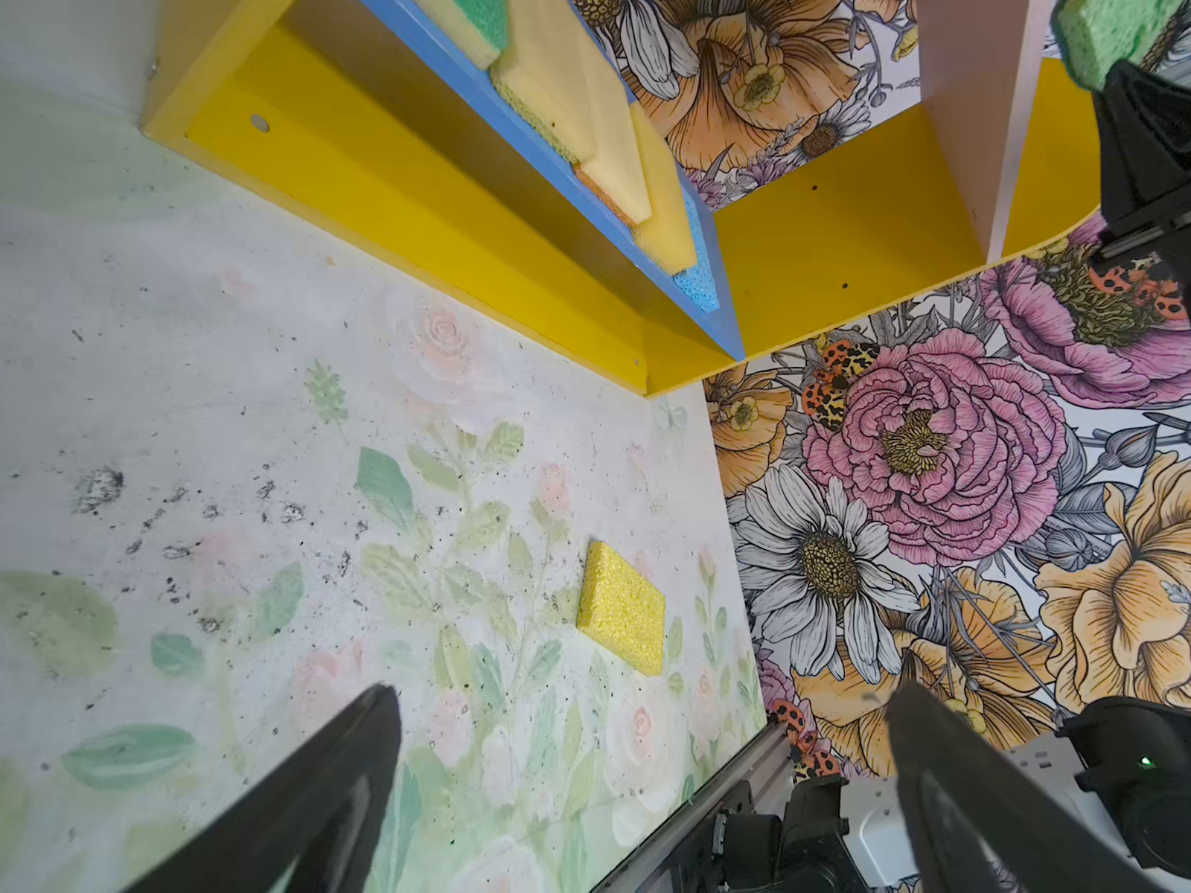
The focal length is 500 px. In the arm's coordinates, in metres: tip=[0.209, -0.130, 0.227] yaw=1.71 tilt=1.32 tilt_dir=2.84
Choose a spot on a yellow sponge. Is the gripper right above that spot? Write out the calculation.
Yellow sponge: at (622, 606)
Spot straight below the gripper: (139, 766)
Offset right in the image: about 0.296 m
Offset up in the image: about 0.126 m
Image right, in the arm's axes = (cos(yaw), sin(yaw)) = (cos(1.71), sin(1.71)) = (-0.139, 0.990)
Image up, in the arm's axes = (-sin(yaw), cos(yaw)) = (-0.990, -0.139)
Move = offset right * image right + offset up * image up = 0.296 * (-0.139, 0.990) + 0.126 * (-0.990, -0.139) = (-0.166, 0.276) m
New position = tip + move = (0.209, -0.130) + (-0.166, 0.276) = (0.043, 0.146) m
Length of the move = sqrt((-0.166)^2 + 0.276^2) = 0.322 m
Lined up (within 0.02 m)? 0.322 >= 0.02, so no
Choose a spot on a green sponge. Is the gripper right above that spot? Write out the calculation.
Green sponge: at (1104, 32)
Spot straight below the gripper: (139, 766)
Offset right in the image: about 0.145 m
Offset up in the image: about 0.322 m
Image right, in the arm's axes = (cos(yaw), sin(yaw)) = (cos(1.71), sin(1.71)) = (-0.139, 0.990)
Image up, in the arm's axes = (-sin(yaw), cos(yaw)) = (-0.990, -0.139)
Move = offset right * image right + offset up * image up = 0.145 * (-0.139, 0.990) + 0.322 * (-0.990, -0.139) = (-0.339, 0.099) m
New position = tip + move = (0.209, -0.130) + (-0.339, 0.099) = (-0.130, -0.031) m
Length of the move = sqrt((-0.339)^2 + 0.099^2) = 0.353 m
Lined up (within 0.02 m)? 0.353 >= 0.02, so no
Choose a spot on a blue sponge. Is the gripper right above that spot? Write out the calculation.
Blue sponge: at (697, 280)
Spot straight below the gripper: (139, 766)
Offset right in the image: about 0.192 m
Offset up in the image: about 0.349 m
Image right, in the arm's axes = (cos(yaw), sin(yaw)) = (cos(1.71), sin(1.71)) = (-0.139, 0.990)
Image up, in the arm's axes = (-sin(yaw), cos(yaw)) = (-0.990, -0.139)
Move = offset right * image right + offset up * image up = 0.192 * (-0.139, 0.990) + 0.349 * (-0.990, -0.139) = (-0.372, 0.142) m
New position = tip + move = (0.209, -0.130) + (-0.372, 0.142) = (-0.163, 0.012) m
Length of the move = sqrt((-0.372)^2 + 0.142^2) = 0.398 m
Lined up (within 0.02 m)? 0.398 >= 0.02, so no
